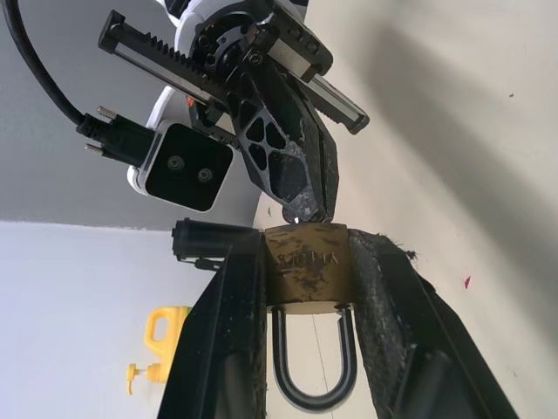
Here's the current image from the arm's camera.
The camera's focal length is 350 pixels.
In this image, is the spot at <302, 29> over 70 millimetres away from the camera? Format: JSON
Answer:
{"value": true}
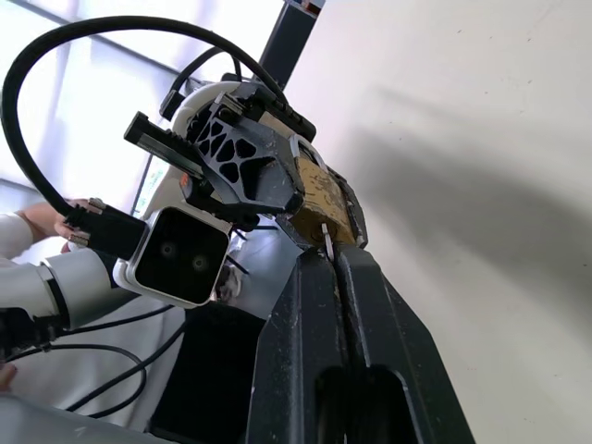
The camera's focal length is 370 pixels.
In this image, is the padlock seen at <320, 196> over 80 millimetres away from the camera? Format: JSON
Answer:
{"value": true}
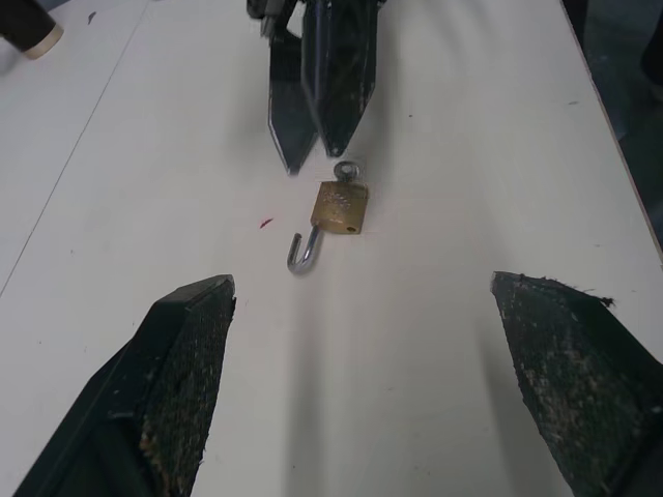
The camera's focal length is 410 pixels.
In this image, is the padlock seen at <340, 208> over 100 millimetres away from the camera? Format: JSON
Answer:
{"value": true}
